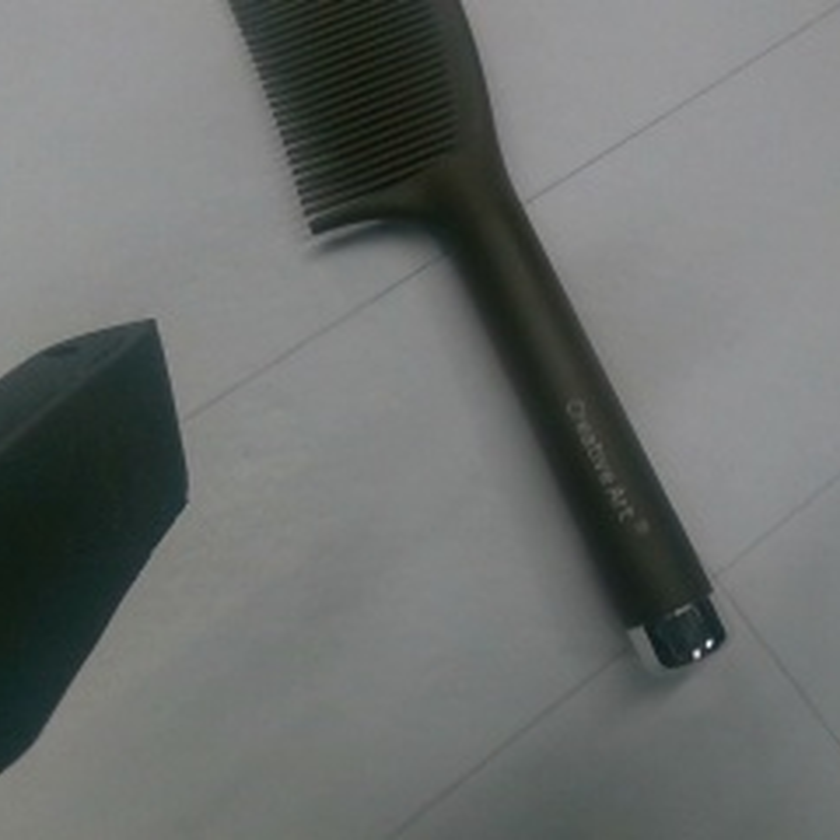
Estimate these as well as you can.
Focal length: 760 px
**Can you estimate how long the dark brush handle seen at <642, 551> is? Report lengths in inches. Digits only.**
4.2

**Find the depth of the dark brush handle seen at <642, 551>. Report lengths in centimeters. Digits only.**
14.2

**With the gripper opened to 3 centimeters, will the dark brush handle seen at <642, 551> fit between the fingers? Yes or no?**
yes

